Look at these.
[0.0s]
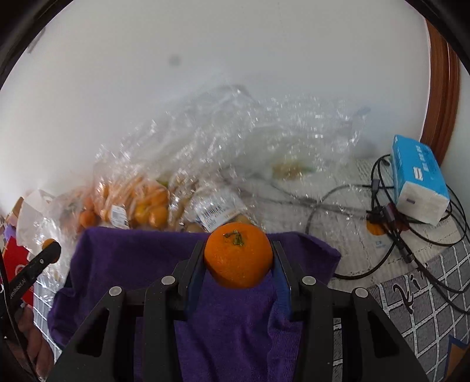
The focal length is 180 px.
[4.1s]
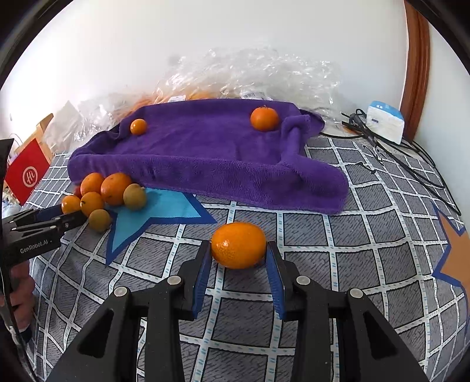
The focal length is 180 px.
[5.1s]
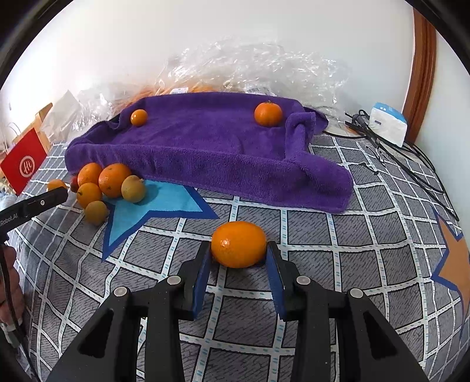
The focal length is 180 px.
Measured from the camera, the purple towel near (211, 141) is 0.225 m away.
